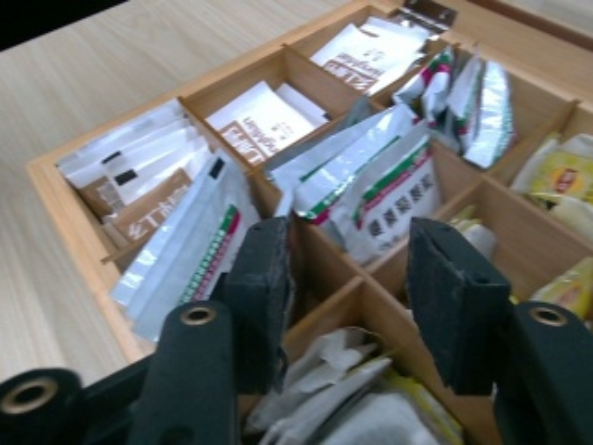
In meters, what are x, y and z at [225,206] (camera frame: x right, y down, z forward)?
(-0.027, -0.006, 0.158)

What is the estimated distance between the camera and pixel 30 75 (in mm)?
378

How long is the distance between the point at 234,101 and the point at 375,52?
3.44 inches

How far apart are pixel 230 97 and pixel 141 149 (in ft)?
0.194

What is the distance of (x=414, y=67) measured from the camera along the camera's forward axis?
0.209 meters

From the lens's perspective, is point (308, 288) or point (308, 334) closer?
point (308, 334)

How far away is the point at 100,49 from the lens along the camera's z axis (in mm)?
393

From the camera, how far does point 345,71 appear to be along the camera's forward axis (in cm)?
23.1

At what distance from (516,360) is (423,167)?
0.401 feet

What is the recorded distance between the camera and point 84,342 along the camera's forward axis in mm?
220

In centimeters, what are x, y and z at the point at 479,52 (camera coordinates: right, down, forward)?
(9.2, -8.6, 19.9)

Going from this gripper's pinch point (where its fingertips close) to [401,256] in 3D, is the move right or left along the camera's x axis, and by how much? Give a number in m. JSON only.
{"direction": "right", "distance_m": 0.026}

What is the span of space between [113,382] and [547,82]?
0.222 meters

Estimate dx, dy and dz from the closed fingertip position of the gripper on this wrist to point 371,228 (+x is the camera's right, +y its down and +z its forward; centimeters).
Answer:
(1.7, -0.4, 5.1)

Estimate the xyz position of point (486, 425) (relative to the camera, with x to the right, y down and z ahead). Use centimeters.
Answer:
(6.2, 6.6, 12.7)

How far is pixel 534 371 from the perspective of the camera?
0.056m

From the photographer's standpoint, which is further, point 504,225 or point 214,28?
point 214,28

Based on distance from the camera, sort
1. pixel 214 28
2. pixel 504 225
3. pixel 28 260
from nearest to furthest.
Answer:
pixel 504 225, pixel 28 260, pixel 214 28

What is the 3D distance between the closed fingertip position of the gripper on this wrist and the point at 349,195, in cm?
4.2

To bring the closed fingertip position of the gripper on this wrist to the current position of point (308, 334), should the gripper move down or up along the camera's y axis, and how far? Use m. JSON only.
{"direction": "down", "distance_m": 0.032}

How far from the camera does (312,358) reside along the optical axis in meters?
0.140

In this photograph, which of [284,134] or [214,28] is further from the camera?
[214,28]

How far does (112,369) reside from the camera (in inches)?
8.25

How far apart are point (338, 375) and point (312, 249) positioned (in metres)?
0.050

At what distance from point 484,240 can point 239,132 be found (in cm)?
13.7

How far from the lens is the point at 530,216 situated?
0.504 ft

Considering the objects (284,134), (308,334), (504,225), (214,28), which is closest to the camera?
(308,334)
